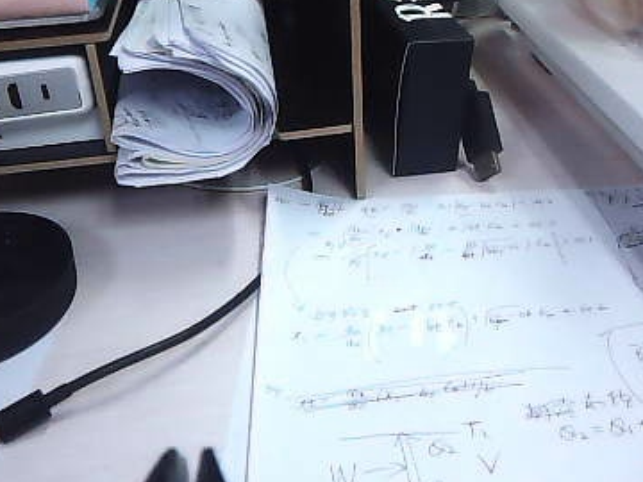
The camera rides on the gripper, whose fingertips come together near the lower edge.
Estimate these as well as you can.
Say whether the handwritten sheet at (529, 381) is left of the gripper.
no
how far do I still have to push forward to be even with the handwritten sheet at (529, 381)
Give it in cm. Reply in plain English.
Close to 15.7 cm.
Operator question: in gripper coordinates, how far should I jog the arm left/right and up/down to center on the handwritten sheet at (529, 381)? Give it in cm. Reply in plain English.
Shift 10.4 cm right and 15.7 cm down.
